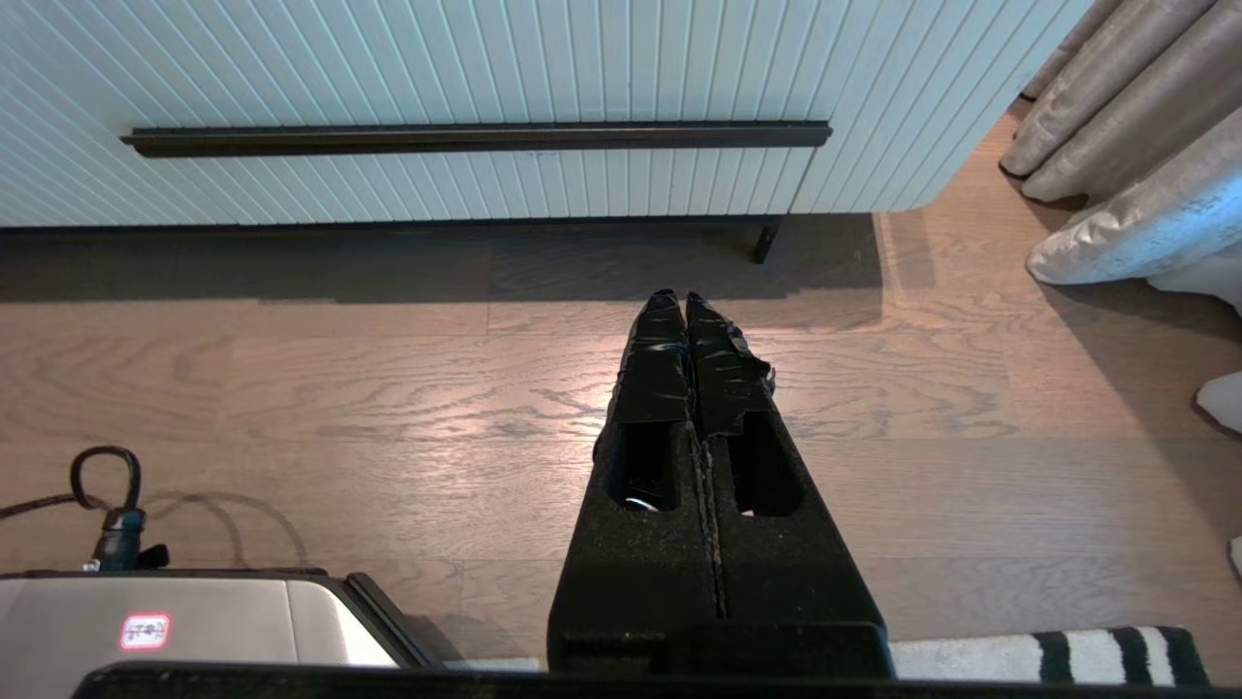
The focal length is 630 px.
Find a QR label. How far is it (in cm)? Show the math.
Pixel: (144, 629)
Endpoints: (120, 631), (168, 631)
Span in pixels = 168 - 120 = 48 px
True span ≈ 3.3 cm
Distance from the camera = focal length * true span / span in pixels = 630 * 3.3 / 48 = 43.3 cm
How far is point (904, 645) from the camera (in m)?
0.624
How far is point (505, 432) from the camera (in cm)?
71.1
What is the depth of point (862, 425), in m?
0.706
